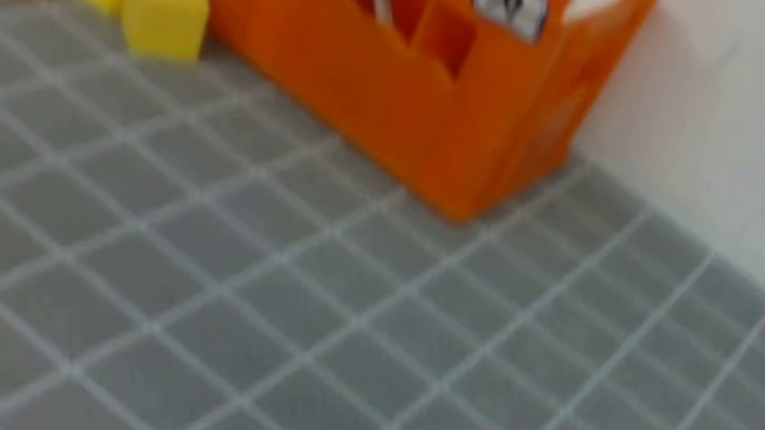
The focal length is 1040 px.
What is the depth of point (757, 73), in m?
0.59
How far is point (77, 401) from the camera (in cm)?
38.1
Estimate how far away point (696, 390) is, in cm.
54.1
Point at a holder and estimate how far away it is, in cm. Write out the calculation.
Pixel: (422, 52)
Edges: (247, 58), (620, 58)
Size in pixels = 620 - 247 = 373 px
Physical size: about 20.4 cm
Distance from the camera = focal length * physical size / size in pixels = 1040 * 20.4 / 373 = 56.9 cm
